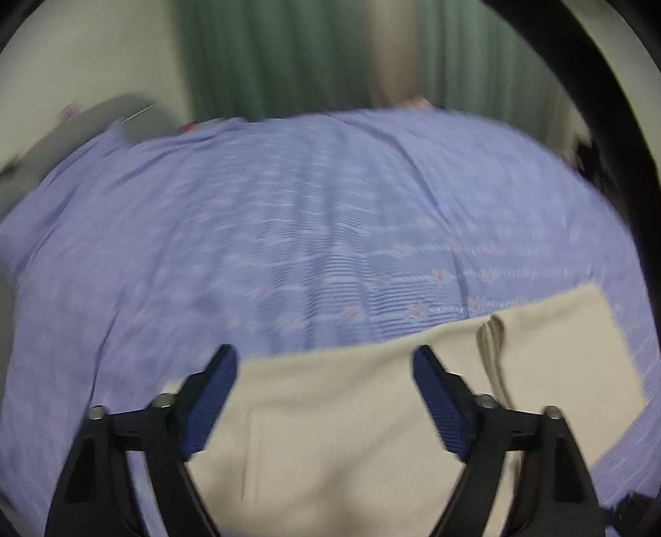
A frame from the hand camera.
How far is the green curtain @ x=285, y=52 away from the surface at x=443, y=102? Close to 1214mm.
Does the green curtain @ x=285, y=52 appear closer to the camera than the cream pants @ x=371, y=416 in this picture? Nope
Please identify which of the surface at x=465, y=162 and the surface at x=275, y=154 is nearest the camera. Should be the surface at x=465, y=162.
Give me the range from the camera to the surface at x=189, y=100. Its depth is about 1561mm.
